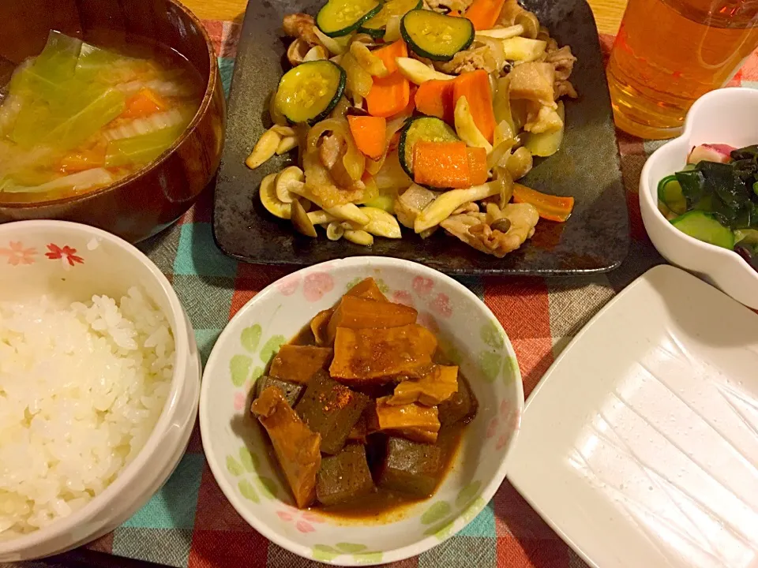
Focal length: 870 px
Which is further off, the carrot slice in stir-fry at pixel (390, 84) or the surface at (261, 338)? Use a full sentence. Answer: Of the carrot slice in stir-fry at pixel (390, 84) and the surface at (261, 338), the more remote from the camera is the carrot slice in stir-fry at pixel (390, 84).
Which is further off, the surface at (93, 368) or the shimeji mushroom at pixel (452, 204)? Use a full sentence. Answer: Of the surface at (93, 368) and the shimeji mushroom at pixel (452, 204), the more remote from the camera is the shimeji mushroom at pixel (452, 204).
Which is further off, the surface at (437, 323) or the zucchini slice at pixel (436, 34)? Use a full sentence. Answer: Of the surface at (437, 323) and the zucchini slice at pixel (436, 34), the more remote from the camera is the zucchini slice at pixel (436, 34).
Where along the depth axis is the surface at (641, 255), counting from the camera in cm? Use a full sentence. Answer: The distance between the camera and the surface at (641, 255) comes out to 43.4 centimetres.
